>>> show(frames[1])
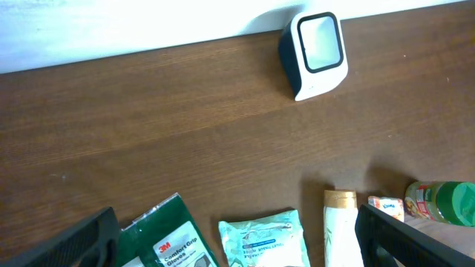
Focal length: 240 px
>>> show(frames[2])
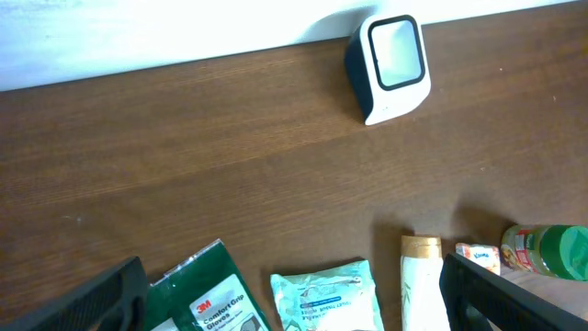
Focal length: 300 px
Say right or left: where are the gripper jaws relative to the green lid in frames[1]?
Left

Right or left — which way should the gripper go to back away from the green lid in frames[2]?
Left

